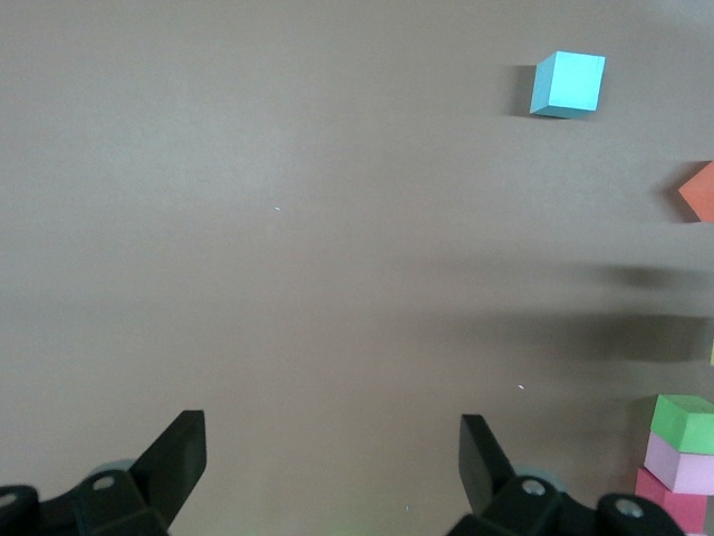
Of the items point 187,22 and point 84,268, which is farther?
point 84,268

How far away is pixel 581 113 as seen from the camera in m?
0.541

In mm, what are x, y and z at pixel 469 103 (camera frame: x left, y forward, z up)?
(-144, 572, 225)

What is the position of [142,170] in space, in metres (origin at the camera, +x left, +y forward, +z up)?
(0.294, 0.578, 0.138)

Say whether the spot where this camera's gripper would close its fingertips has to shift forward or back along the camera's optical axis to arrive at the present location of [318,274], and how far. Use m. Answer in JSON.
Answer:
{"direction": "forward", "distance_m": 0.442}

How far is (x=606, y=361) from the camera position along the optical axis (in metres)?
0.637

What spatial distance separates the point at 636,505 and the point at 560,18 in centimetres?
63.0

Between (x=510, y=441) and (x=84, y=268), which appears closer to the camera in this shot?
(x=84, y=268)

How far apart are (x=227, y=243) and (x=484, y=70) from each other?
0.416 metres

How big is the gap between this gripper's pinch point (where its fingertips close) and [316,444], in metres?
0.528

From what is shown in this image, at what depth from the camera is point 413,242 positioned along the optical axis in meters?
0.602

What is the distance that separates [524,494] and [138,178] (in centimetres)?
61.2

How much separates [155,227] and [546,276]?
0.550 meters

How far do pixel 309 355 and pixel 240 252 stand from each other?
176 millimetres

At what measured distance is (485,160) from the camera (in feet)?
1.919

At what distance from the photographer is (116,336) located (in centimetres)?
61.7

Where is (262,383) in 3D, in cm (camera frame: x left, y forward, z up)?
(14.3, 63.3, -16.2)

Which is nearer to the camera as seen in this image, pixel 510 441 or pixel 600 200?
pixel 600 200

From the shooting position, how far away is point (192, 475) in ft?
0.457

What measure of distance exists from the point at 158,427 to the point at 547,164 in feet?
2.212

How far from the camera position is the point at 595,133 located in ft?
1.907

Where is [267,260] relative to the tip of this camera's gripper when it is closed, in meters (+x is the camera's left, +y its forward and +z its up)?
(0.119, 0.438, 0.079)

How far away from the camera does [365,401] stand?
0.640 metres

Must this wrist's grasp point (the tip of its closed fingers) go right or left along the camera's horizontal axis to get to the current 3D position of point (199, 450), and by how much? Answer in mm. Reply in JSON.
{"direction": "left", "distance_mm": 46}

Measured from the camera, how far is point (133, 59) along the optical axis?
555mm
